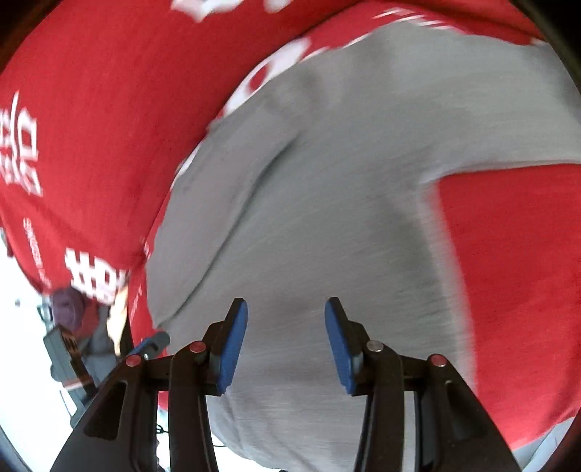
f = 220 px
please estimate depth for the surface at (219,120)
The depth is 22.2 cm.
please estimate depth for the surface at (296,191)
The depth is 13.8 cm.
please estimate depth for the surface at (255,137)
The depth is 17.4 cm.
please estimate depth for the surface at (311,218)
The depth is 12.8 cm.
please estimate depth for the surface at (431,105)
The depth is 8.1 cm.
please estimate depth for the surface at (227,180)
The depth is 19.7 cm.
